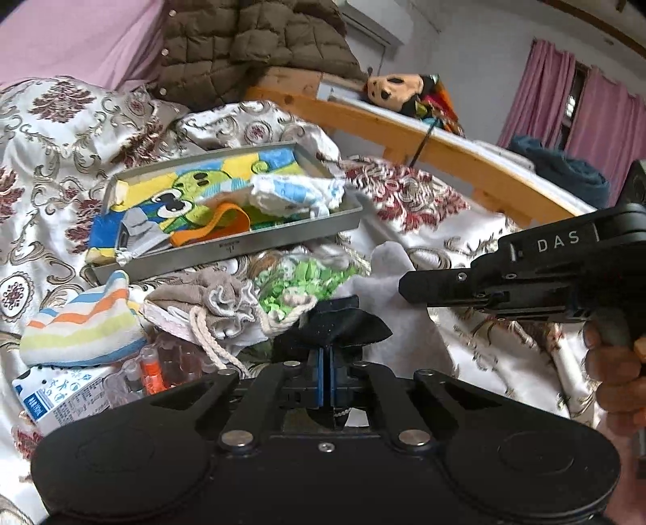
Q1. Is the point at (223, 179) nearer the camera than the point at (317, 35), or is it the reverse?
A: the point at (223, 179) B: the point at (317, 35)
A1. A

Q2. quick check: the point at (245, 32) or the point at (188, 185) closer to cam?
A: the point at (245, 32) B: the point at (188, 185)
A2. B

Q3. Between the point at (339, 269) and the point at (128, 304), which is at greater depth?
A: the point at (128, 304) B: the point at (339, 269)
A3. B

Q4. Is the point at (259, 402) less than 50 mm out from the lens?
A: Yes B: No
A4. B

